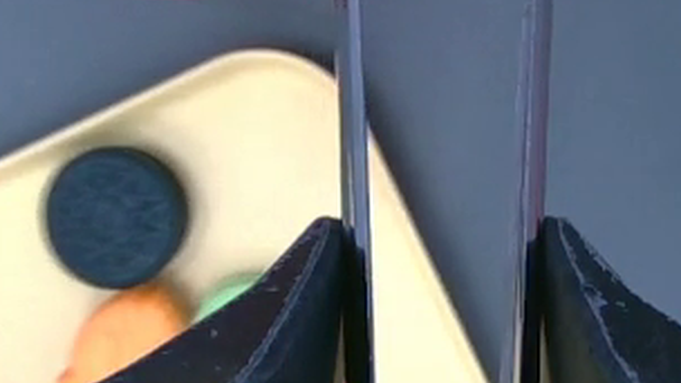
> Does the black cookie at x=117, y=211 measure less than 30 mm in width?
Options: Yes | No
No
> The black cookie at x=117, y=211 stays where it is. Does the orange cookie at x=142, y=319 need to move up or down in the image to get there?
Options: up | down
up
